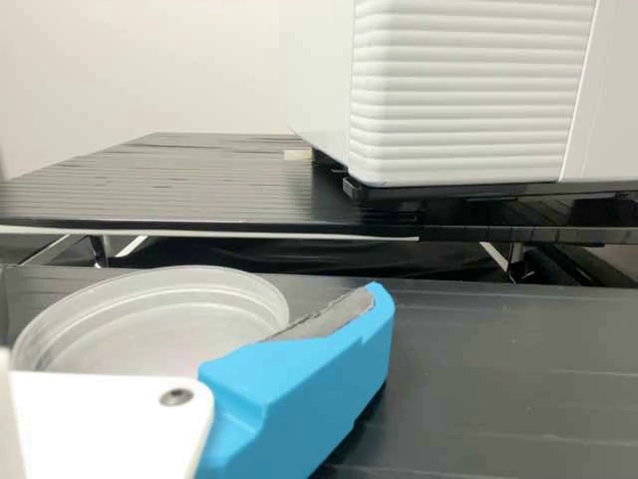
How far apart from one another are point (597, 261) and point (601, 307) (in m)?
0.29

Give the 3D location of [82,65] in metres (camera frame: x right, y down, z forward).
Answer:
(-0.456, -0.334, 0.871)

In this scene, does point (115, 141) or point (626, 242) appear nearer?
point (626, 242)

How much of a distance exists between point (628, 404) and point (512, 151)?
0.16m

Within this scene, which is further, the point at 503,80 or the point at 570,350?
the point at 503,80

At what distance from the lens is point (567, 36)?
0.788ft

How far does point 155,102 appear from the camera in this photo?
891mm

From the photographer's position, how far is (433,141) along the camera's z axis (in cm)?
25.5

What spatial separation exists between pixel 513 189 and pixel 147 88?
80.0cm

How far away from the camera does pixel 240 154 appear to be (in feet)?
2.07

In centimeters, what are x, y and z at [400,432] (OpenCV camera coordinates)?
(2.4, 5.8, 13.4)

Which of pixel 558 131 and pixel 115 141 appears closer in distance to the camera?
pixel 558 131

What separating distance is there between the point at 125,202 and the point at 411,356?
0.30 metres

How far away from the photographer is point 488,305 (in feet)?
0.68

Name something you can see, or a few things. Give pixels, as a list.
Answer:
- shallow dish [151, 323]

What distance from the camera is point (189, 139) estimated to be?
0.78 m

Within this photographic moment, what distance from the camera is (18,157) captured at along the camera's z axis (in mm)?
937

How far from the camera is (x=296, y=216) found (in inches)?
13.67
